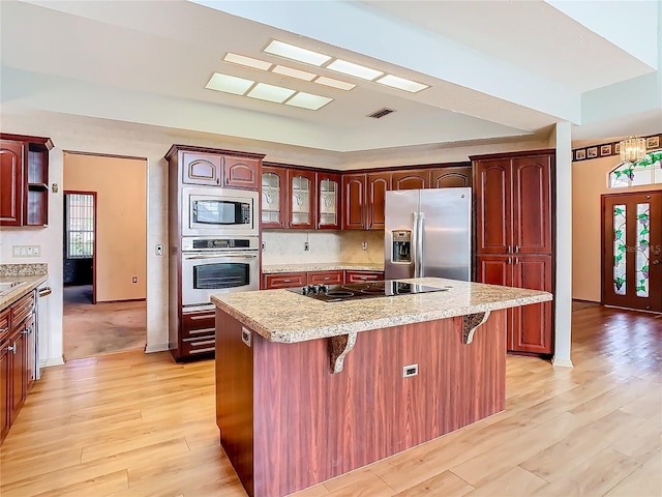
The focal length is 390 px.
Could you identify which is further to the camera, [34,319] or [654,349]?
[654,349]

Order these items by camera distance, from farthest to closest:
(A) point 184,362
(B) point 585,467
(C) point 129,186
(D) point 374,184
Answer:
(C) point 129,186
(D) point 374,184
(A) point 184,362
(B) point 585,467

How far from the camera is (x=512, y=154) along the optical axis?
13.4 ft

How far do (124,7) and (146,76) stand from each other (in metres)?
1.63

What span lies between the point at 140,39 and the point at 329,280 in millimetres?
3156

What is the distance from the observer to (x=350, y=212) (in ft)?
17.4

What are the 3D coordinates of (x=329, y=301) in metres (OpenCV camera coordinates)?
(-0.01, 0.29, 2.12)

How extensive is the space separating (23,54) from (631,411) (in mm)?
5256

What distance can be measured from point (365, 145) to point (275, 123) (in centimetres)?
122

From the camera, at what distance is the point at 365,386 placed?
210cm

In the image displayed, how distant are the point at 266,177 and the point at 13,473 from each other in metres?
3.52

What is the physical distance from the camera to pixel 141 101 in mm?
3832

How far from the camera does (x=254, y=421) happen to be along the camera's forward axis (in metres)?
1.78

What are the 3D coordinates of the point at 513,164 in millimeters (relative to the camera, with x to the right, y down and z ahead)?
(1912, -883, 4070)

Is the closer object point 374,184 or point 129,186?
point 374,184

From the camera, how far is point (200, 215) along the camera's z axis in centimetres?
389

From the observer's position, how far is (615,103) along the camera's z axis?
3.60m

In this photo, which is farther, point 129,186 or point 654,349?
point 129,186

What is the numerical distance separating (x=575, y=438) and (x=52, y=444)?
320 centimetres

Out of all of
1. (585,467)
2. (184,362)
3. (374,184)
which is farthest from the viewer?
(374,184)

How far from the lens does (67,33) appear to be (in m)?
2.70

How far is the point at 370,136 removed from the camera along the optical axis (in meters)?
5.08

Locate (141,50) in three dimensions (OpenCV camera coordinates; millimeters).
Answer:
(-1423, -1486, 2914)
